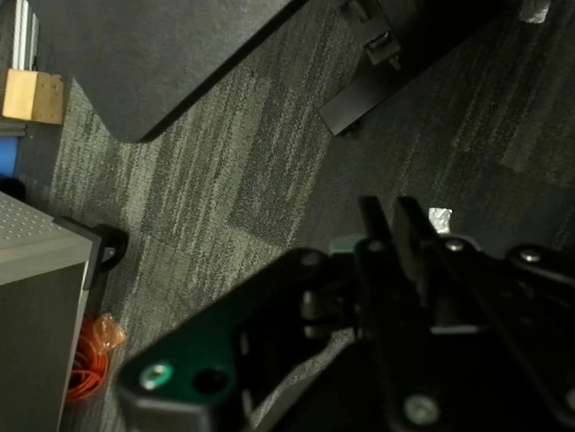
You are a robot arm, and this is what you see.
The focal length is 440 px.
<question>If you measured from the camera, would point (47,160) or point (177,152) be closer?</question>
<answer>Point (177,152).</answer>
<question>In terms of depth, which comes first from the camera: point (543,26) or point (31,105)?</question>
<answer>Point (543,26).</answer>
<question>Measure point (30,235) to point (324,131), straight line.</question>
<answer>About 695 mm.</answer>
